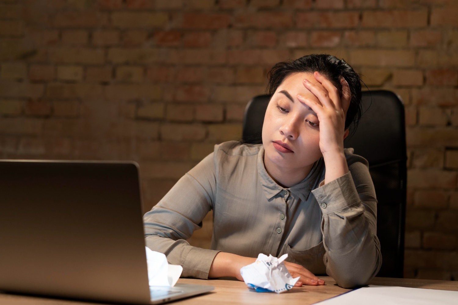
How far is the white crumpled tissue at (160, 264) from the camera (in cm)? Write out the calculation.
Edges: (149, 248), (149, 285)
Actual size ≈ 6.6 cm
Size in the image = 285 - 248 = 37 px
Focal length ≈ 450 px
Depth = focal length · actual size / size in the image = 450 · 6.6 / 37 = 80.3 cm
